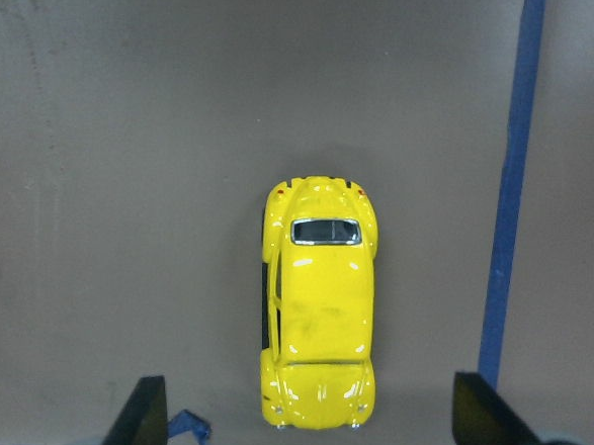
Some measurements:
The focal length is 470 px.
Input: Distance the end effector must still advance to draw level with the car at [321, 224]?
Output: 2.4 cm.
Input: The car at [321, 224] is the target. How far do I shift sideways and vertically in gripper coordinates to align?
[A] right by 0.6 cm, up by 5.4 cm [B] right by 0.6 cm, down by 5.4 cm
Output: A
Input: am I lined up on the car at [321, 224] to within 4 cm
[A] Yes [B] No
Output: B
